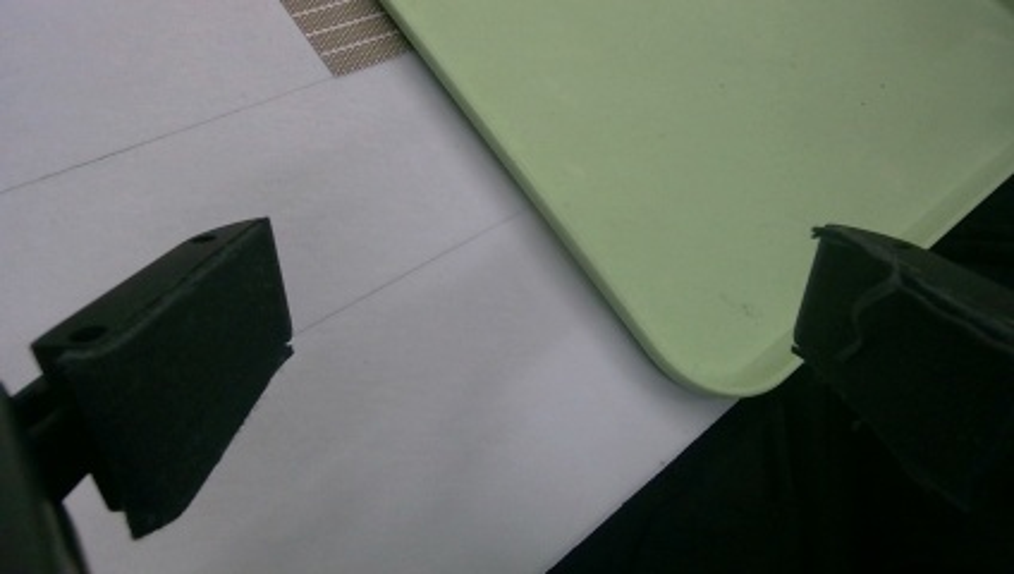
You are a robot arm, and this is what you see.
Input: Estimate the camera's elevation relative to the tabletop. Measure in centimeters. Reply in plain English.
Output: The camera is at 17 centimeters.
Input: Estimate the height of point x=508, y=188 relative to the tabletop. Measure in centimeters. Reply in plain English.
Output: Its height is 0 centimeters.
